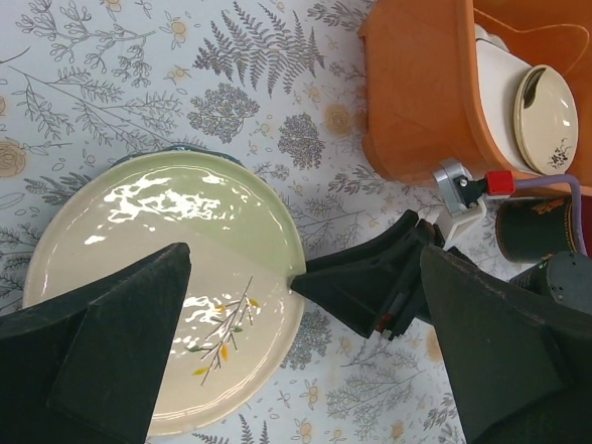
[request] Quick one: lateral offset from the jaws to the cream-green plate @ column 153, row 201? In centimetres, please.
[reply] 11.2 cm left
